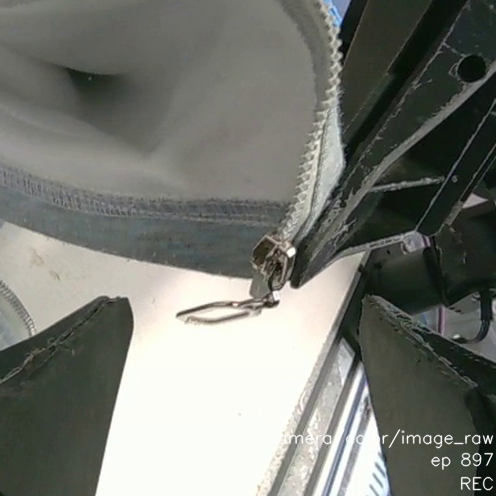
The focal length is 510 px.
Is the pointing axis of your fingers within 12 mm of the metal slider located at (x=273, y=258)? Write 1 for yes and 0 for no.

0

